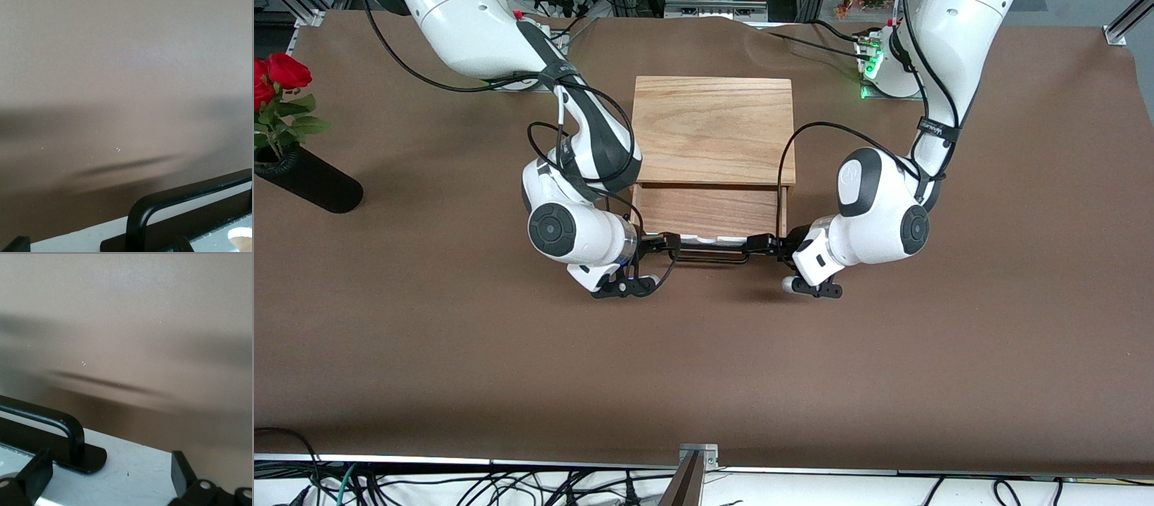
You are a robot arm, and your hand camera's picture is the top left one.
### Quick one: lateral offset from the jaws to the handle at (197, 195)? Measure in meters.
0.072 meters to the right

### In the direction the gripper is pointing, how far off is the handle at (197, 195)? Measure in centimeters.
around 2.6 centimeters

